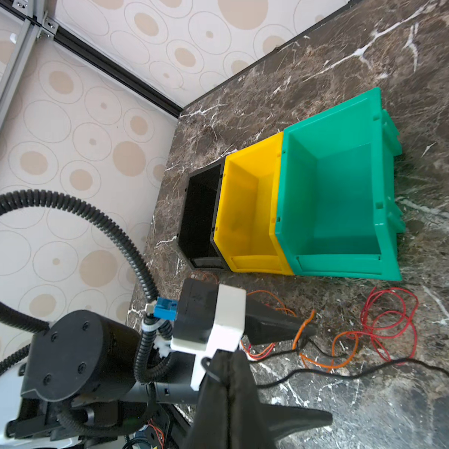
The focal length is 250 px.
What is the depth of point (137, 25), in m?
0.616
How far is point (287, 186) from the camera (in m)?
0.317
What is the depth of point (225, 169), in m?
0.422
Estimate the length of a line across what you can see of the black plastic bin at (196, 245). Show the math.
True size ≈ 18.0 cm
Edge pixels: (200, 169), (204, 268)
Size in the image = sqrt((204 - 200)^2 + (268 - 169)^2) = 99 px
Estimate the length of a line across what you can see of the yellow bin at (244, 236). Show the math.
True size ≈ 18.2 cm
Edge pixels: (245, 148), (254, 272)
Size in the image = sqrt((254 - 245)^2 + (272 - 148)^2) = 124 px
